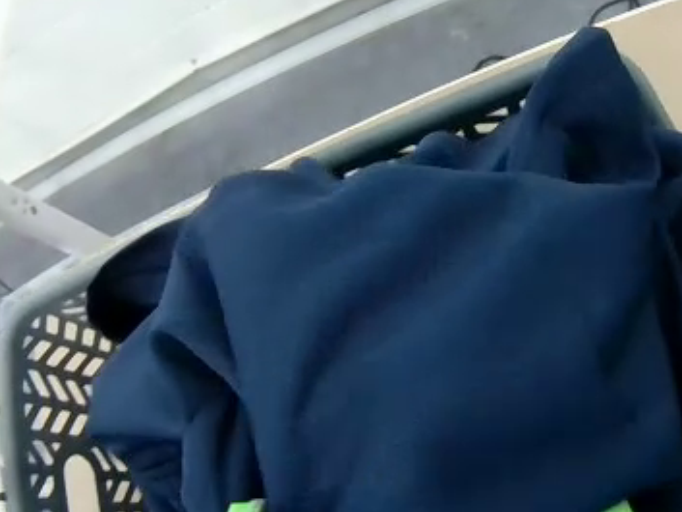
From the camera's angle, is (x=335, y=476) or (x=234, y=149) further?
(x=234, y=149)

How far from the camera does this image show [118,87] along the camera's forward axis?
5.665 feet

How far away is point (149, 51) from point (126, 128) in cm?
28.0

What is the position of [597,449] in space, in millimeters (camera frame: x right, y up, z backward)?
(45, -34, -115)

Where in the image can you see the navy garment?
[460,339]

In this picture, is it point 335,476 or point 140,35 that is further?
point 140,35

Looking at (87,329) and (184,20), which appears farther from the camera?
(184,20)

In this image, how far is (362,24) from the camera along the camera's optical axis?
160.1cm

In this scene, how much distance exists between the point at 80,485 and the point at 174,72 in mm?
1541

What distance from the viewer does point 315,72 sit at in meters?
1.632

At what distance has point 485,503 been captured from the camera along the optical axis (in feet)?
0.376

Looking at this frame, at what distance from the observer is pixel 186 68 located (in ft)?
5.579

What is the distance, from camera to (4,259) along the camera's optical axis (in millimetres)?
1982

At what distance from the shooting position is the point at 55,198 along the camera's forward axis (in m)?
1.945

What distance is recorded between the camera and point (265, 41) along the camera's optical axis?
5.453 feet

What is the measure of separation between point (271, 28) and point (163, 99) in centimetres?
35.7

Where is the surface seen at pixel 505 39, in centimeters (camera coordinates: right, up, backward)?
(34.2, 47.0, -142.9)

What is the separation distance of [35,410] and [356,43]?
4.685ft
